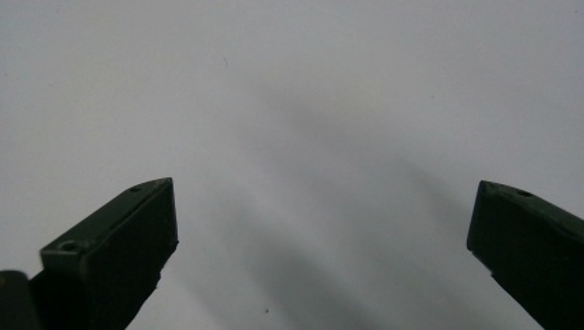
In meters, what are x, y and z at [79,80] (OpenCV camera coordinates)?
(-0.131, -0.052, 0.184)

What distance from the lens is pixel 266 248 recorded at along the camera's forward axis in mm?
129

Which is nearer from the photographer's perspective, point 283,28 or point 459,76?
point 459,76

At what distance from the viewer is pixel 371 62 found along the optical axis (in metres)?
0.175

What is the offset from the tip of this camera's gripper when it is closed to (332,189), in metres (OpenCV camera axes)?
(0.010, 0.005, 0.028)

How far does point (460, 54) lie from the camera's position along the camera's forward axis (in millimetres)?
174

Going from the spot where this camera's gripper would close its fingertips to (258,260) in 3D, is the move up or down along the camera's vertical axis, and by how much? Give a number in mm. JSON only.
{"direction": "down", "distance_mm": 34}

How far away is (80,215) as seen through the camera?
0.468ft

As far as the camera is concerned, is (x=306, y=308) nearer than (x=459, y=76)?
Yes

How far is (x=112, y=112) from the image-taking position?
0.559ft

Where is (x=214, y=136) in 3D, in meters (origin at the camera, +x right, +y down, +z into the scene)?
(-0.041, -0.015, 0.158)

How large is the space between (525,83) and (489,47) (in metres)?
0.030

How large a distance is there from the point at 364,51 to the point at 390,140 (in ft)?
0.209

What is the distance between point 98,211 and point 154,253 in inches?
0.67

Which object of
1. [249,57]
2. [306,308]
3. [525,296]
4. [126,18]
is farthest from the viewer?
[126,18]

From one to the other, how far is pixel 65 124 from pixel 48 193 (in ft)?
0.140

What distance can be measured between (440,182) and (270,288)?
90mm

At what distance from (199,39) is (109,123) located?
7.6 cm

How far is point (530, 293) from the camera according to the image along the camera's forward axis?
0.230 feet

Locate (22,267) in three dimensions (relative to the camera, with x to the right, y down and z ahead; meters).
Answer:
(-0.118, 0.045, 0.131)

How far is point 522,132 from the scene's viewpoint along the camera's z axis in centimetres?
14.7

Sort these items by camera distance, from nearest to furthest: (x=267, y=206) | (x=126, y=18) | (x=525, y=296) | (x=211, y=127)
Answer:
(x=525, y=296) < (x=267, y=206) < (x=211, y=127) < (x=126, y=18)

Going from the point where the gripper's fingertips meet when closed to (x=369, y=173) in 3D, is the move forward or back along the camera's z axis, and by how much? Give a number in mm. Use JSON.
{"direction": "forward", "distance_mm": 30}

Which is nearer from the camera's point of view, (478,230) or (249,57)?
(478,230)

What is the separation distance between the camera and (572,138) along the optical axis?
0.144 metres

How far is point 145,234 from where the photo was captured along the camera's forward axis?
7.1 centimetres

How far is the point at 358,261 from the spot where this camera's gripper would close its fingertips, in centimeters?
4.1
